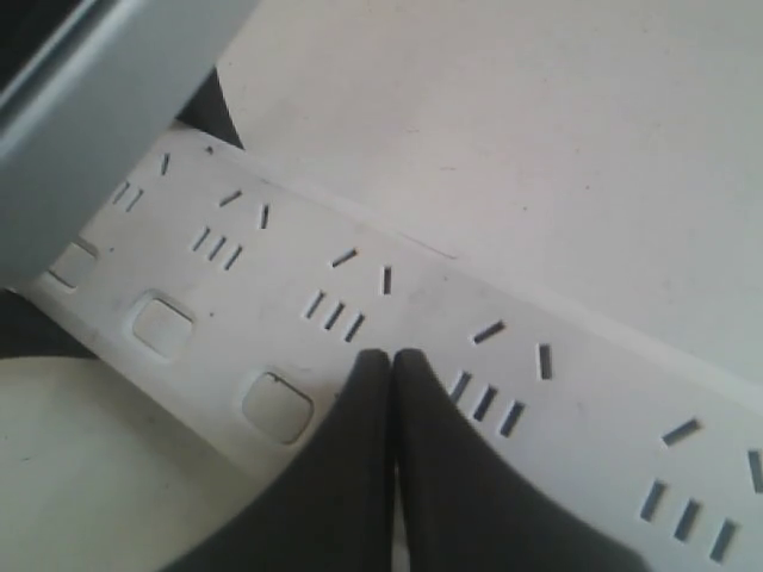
Would you say the switch at 277,408 is wider than 0.03 meters?
=> no
How far into the scene is the switch at 277,408, counting from the camera (m)? Number only.
=> 0.125
